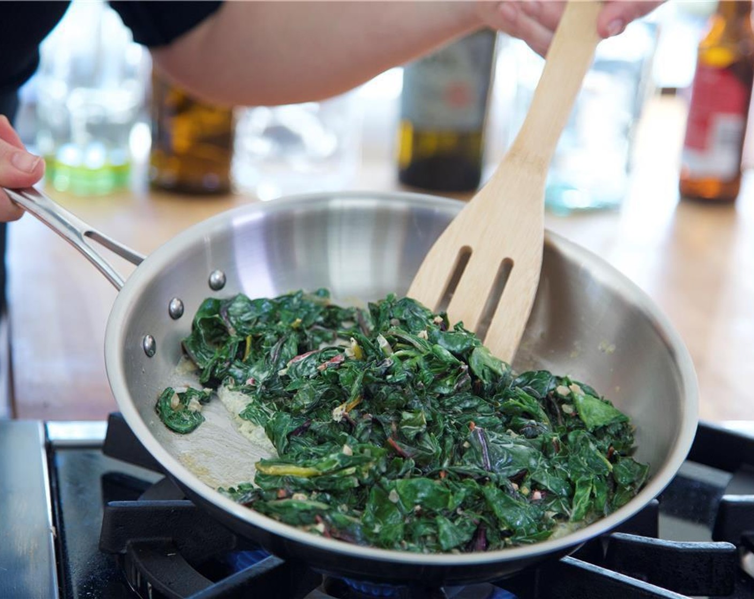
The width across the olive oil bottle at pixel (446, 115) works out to 7 cm.
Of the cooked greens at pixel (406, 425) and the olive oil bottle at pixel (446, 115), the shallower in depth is the cooked greens.
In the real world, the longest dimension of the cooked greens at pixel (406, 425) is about 24 cm.
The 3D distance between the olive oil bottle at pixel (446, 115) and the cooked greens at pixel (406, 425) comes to 46 cm.
